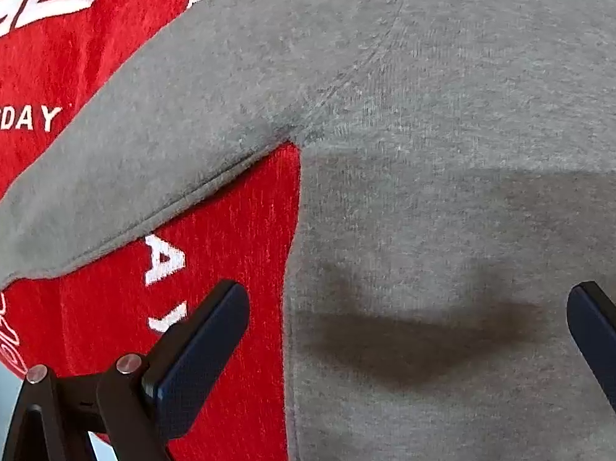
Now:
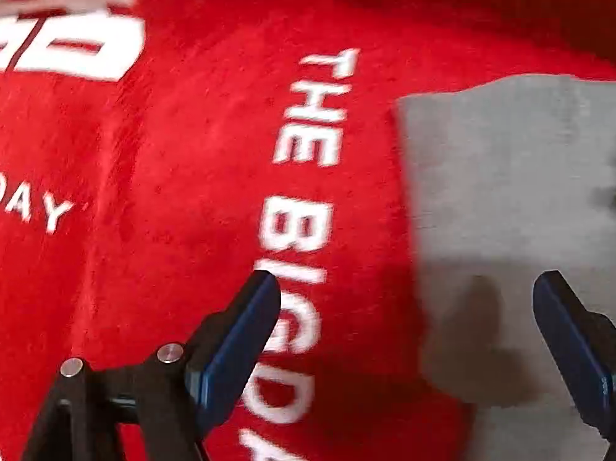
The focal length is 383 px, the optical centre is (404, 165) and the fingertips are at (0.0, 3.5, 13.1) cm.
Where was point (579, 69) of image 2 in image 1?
out of view
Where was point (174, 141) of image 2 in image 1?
[124, 35]
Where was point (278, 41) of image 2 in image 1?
out of view
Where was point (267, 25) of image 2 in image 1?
out of view
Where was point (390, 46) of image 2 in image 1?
out of view
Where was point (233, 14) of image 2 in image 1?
out of view
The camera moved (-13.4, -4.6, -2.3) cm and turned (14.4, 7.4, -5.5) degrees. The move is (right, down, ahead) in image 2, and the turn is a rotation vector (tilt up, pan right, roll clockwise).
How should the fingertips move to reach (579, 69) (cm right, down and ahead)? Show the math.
Same point in image 1: out of view, so can't triangulate
Estimated depth ≈ 27.0 cm
Right of the camera ≈ 13.6 cm
Down from the camera ≈ -7.5 cm
From the fingertips = (right, down, depth) − fingertips = (13.6, -7.5, 27.0) − (0.0, 3.5, 13.1) = (13.6, -11.0, 13.9) cm
Would closing now pinch that exact spot? no
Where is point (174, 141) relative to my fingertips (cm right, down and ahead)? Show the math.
Same point in image 1: (124, 35)
Lens distortion: too large to triangulate
Estimated depth ≈ 23.3 cm
Right of the camera ≈ -16.1 cm
Down from the camera ≈ -1.7 cm
From the fingertips = (right, down, depth) − fingertips = (-16.1, -1.7, 23.3) − (0.0, 3.5, 13.1) = (-16.1, -5.2, 10.2) cm
Would closing now pinch that exact spot? no
